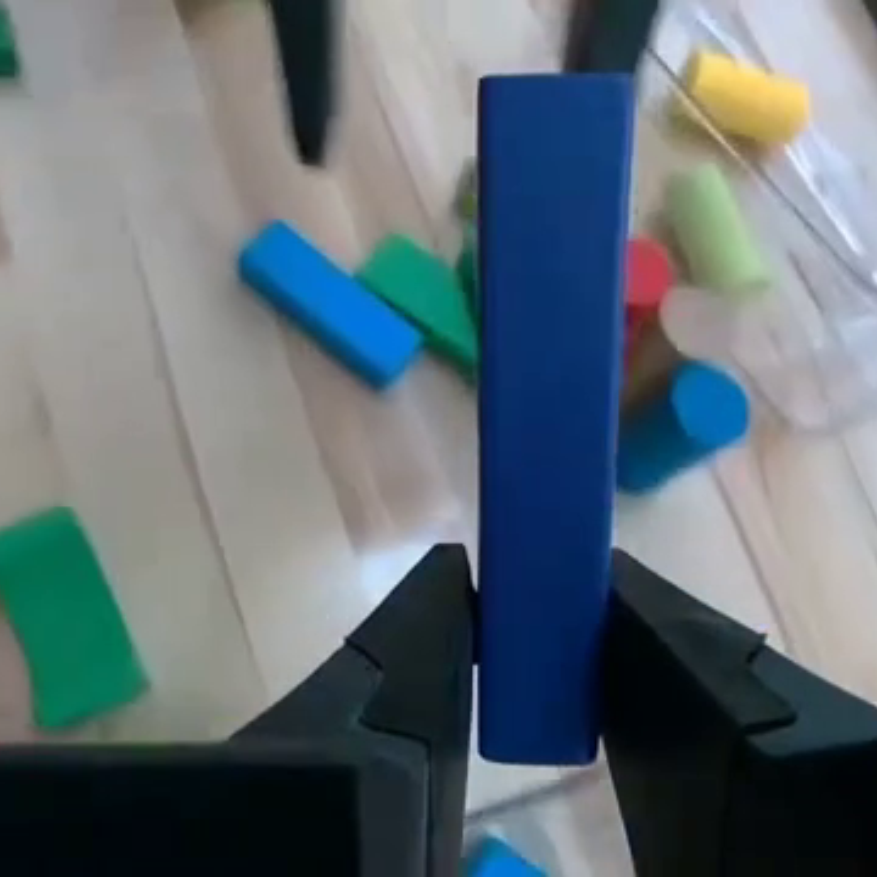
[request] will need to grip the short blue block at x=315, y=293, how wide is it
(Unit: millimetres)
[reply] ~27 mm
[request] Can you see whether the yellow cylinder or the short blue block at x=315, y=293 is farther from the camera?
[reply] the yellow cylinder
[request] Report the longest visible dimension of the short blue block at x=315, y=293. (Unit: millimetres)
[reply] ~78 mm
